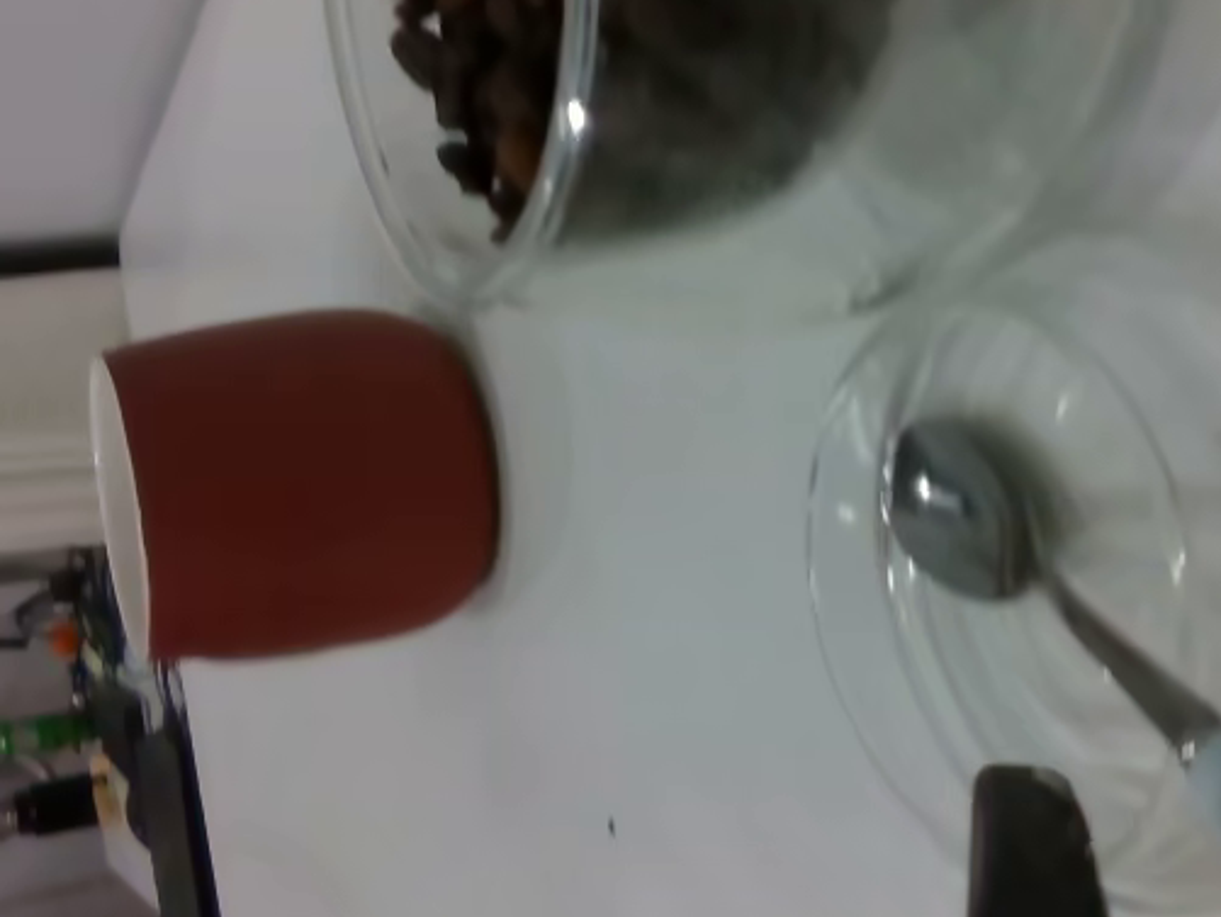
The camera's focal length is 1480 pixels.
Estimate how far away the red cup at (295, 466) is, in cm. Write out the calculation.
True span ≈ 8.5 cm
Edges: (275, 320), (321, 645)
Span in the image = sqrt((321 - 275)^2 + (645 - 320)^2) = 328 px
Depth = focal length * true span / span in the image = 1480 * 8.5 / 328 = 38.4 cm
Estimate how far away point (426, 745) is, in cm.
48.1
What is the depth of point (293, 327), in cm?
38.6
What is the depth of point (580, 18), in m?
0.134
